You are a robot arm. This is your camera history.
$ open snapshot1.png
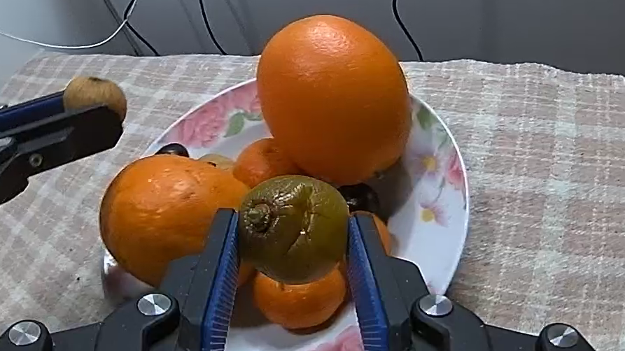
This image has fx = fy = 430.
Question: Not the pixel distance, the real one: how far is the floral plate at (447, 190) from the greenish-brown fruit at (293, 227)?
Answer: 0.087 metres

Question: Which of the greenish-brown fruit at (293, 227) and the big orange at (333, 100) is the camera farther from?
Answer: the big orange

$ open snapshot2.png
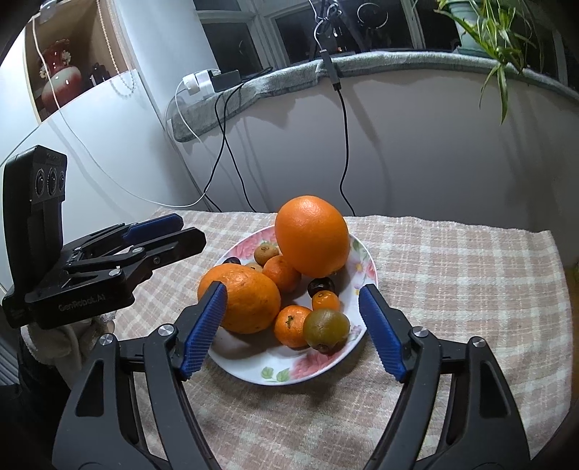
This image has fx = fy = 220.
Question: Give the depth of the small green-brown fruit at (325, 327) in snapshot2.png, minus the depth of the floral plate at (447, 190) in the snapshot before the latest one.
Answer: -0.028 metres

